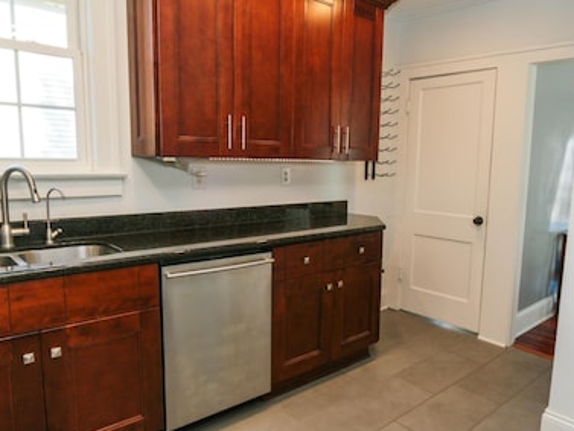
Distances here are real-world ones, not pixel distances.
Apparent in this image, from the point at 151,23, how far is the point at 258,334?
162 cm

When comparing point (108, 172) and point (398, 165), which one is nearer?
point (108, 172)

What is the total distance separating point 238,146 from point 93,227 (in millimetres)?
860

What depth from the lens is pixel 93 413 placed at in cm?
193

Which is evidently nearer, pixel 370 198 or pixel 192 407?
pixel 192 407

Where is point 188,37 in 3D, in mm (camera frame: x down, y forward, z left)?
(-871, 2290, 481)

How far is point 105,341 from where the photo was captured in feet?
6.35

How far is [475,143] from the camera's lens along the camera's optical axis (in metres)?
3.46

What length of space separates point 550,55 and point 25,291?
3.29m

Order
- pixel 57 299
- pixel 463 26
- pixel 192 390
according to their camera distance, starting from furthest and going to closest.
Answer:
1. pixel 463 26
2. pixel 192 390
3. pixel 57 299

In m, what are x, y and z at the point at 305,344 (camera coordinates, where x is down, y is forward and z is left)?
(0.76, 2.65, -0.11)

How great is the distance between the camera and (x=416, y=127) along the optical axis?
3.82 m

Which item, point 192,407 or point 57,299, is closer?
point 57,299

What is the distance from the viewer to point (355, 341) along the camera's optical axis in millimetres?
2947

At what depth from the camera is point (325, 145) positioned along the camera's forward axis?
115 inches

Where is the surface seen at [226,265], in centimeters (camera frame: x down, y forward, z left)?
(25, 224, 29)

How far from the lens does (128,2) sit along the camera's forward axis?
7.86ft

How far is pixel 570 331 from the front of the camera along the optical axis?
83.0 inches

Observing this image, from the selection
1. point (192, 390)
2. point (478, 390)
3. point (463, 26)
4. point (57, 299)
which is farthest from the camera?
point (463, 26)

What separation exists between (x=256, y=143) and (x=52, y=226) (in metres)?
1.12

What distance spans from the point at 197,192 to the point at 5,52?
45.2 inches

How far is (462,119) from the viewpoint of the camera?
11.6 feet

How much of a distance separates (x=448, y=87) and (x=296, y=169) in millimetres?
1423
